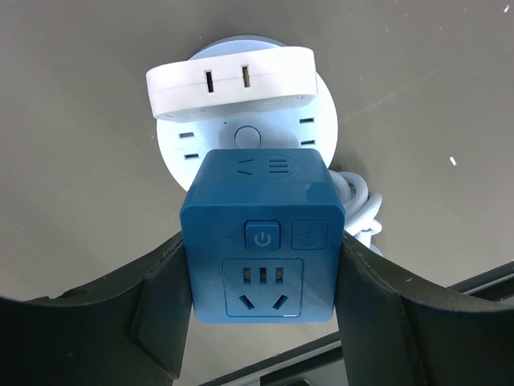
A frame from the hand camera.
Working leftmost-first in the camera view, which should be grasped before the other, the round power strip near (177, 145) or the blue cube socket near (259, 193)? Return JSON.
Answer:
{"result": "the round power strip"}
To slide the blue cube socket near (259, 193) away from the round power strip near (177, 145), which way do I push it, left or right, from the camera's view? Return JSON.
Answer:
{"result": "right"}
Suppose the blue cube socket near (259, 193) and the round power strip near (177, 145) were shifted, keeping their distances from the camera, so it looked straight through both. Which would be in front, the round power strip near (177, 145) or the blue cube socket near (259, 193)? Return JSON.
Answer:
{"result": "the blue cube socket"}
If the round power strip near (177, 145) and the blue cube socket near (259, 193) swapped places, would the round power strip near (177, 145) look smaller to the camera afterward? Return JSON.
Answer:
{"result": "no"}
